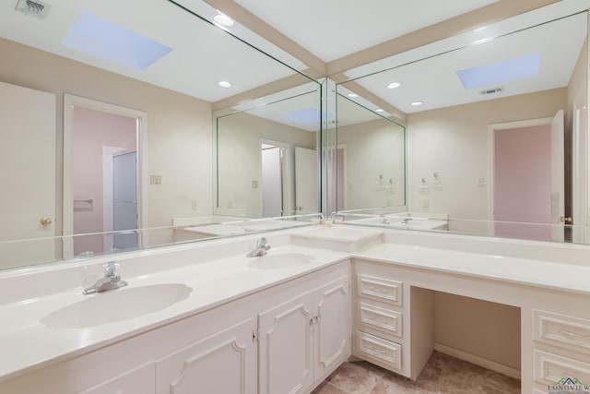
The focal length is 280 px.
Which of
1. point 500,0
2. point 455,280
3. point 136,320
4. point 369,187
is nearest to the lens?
point 136,320

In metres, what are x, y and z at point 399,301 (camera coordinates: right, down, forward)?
(0.60, 0.60, 1.58)

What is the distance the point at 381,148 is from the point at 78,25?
82.3 inches

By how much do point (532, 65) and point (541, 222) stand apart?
93 cm

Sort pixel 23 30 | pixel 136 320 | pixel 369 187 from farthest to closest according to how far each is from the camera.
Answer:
pixel 369 187 > pixel 23 30 > pixel 136 320

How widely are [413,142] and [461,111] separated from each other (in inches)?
14.7

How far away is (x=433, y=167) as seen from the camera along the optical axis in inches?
80.2

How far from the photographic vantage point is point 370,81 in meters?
2.37

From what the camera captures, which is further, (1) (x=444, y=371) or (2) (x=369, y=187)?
(2) (x=369, y=187)

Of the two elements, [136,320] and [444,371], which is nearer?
[136,320]

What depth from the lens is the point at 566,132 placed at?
1540 mm

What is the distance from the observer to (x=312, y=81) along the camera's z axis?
248cm

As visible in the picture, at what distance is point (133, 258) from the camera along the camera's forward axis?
1.25m

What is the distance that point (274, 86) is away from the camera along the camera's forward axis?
2229 millimetres

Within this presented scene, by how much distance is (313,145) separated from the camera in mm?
2559

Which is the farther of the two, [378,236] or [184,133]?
[378,236]

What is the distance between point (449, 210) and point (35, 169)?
7.45ft

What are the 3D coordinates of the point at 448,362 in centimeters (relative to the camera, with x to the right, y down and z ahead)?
(104, 112, 187)

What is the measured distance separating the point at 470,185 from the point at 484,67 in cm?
78

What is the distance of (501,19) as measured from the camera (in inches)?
66.9

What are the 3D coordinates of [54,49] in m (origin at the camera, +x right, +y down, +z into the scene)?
(-0.94, -0.58, 1.08)

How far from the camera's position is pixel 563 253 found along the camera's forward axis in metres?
1.49

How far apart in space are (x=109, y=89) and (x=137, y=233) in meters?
0.68
